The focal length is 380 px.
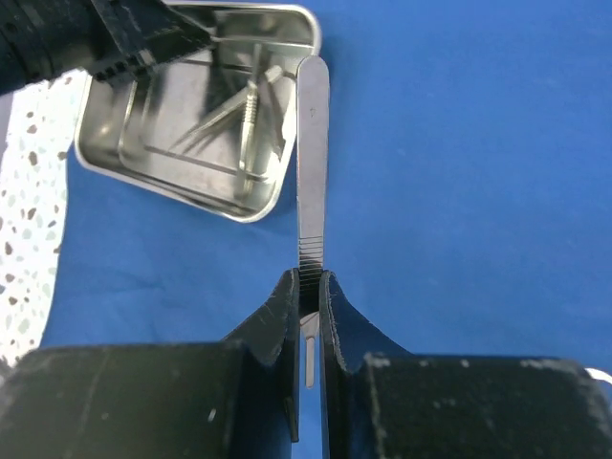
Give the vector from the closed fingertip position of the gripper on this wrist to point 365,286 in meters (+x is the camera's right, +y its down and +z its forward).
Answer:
(0.039, 0.019, 0.125)

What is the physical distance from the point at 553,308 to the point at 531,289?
0.63 inches

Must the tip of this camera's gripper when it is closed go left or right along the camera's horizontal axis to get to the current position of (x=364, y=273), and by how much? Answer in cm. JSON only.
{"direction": "right", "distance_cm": 3.9}

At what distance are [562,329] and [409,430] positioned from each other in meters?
0.24

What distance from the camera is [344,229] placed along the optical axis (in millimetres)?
283

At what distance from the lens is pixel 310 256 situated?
0.14 meters

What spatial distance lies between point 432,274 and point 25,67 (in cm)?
29.5

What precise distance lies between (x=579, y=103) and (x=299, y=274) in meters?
0.21

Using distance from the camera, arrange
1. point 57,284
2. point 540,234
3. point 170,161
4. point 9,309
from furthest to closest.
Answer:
point 9,309 > point 57,284 > point 170,161 > point 540,234

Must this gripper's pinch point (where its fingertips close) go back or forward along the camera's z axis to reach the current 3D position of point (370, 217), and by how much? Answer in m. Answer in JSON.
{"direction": "forward", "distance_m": 0.126}

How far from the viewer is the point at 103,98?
1.206 ft

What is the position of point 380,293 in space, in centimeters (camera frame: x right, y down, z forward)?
(4.7, 4.1, 26.9)

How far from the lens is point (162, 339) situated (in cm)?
35.9

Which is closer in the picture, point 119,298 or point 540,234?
point 540,234

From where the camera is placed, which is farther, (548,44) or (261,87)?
(261,87)

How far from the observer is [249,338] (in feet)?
0.27

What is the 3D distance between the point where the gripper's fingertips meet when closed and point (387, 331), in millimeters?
138

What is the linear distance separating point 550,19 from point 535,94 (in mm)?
46

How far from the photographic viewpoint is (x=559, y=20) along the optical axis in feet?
0.75

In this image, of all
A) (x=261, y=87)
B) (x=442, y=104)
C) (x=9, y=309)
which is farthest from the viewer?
(x=9, y=309)

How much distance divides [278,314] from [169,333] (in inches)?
11.62

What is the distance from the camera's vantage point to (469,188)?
249 millimetres

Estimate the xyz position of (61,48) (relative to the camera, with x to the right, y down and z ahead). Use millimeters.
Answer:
(-166, -123, 244)

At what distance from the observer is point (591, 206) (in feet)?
0.72

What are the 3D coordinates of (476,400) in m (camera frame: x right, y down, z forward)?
(0.014, 0.014, 0.031)

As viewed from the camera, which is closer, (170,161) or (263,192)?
(263,192)

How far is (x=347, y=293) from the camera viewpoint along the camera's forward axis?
0.28m
